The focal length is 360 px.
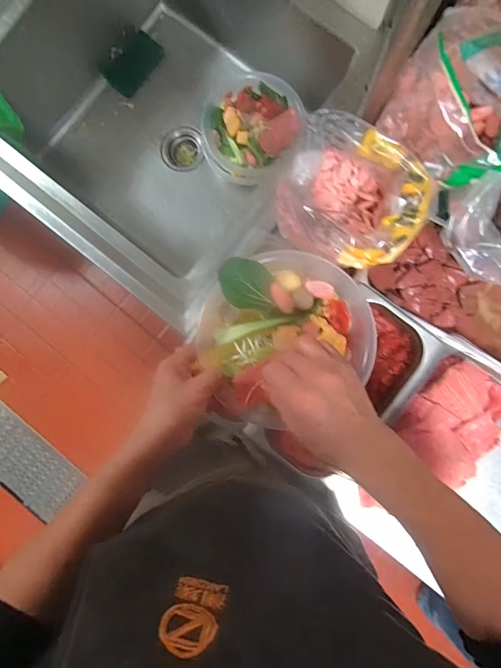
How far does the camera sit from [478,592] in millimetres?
327

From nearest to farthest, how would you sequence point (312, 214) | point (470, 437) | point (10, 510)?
point (312, 214) → point (470, 437) → point (10, 510)

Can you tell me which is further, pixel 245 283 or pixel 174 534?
pixel 245 283

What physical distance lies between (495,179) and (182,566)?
0.567m

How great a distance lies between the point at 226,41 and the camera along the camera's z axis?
927 millimetres

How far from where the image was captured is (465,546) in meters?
0.342

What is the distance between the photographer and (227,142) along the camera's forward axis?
32.29 inches

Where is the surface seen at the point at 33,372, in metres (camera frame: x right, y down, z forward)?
(-0.898, 0.158, 1.507)

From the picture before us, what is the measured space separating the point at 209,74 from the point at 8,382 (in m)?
1.353

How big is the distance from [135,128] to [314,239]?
703 millimetres

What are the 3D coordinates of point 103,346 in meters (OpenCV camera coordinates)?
(-0.615, 0.051, 1.525)

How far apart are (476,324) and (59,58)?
1.070 metres

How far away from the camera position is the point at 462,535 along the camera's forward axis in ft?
1.134

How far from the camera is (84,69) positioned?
90.5cm

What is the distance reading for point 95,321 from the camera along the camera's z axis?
1.515 metres

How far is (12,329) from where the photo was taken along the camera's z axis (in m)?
1.499

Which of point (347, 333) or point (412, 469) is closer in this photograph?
point (412, 469)

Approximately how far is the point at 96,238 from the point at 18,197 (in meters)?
0.166

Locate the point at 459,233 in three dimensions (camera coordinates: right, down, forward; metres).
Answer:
(0.304, -0.146, 0.529)

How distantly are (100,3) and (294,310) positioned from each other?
91.6 cm

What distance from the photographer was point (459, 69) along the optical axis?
516mm

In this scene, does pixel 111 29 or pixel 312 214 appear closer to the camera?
pixel 312 214

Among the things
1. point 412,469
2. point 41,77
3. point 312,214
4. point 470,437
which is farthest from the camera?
point 41,77
